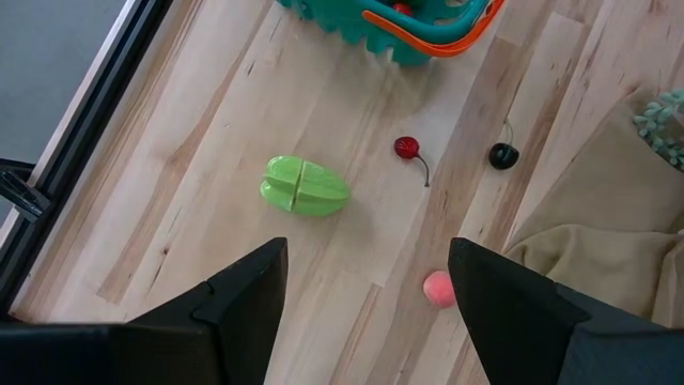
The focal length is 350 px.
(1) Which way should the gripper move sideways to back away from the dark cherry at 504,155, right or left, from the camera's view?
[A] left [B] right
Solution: [A] left
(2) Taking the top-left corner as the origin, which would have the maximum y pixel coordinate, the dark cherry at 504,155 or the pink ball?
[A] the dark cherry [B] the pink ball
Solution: [B] the pink ball
